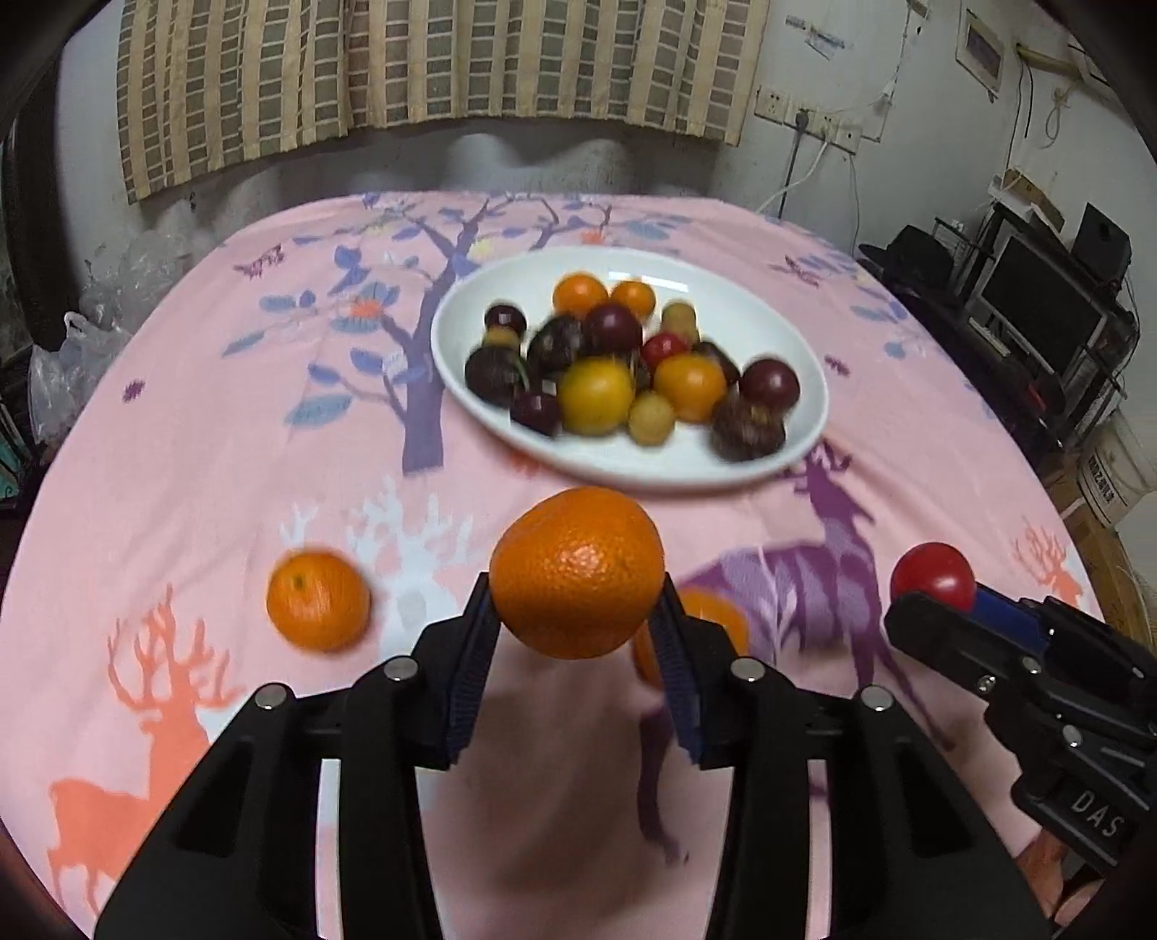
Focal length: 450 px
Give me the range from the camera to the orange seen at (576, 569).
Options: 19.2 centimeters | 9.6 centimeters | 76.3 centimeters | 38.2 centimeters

9.6 centimeters

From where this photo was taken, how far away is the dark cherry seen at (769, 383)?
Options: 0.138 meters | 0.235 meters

0.235 meters

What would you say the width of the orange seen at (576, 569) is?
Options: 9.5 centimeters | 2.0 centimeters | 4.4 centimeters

4.4 centimeters

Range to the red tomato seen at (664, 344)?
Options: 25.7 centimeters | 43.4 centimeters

25.7 centimeters

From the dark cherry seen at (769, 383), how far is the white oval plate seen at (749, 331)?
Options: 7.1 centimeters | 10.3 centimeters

10.3 centimeters

